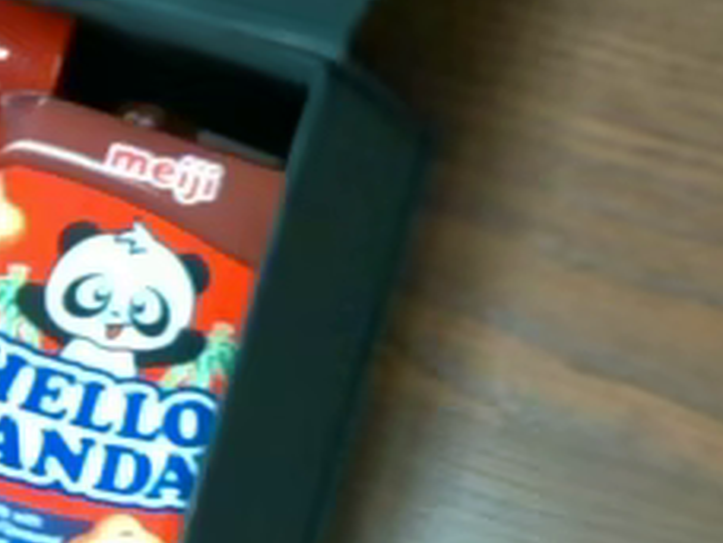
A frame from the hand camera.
The spot at pixel (20, 74) appears at a camera distance of 26.3 cm.
The container wall at (290, 335) lies at roughly 24.2 cm from the camera.
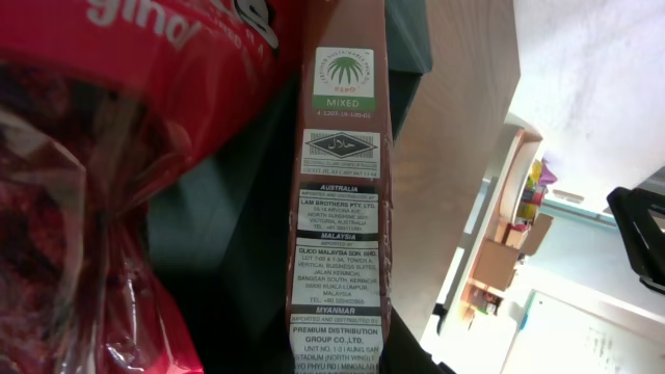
The snack bag at (62, 209) appears at a camera distance of 5.8 cm.
The spot at pixel (238, 62) lies at roughly 7.6 cm from the camera.
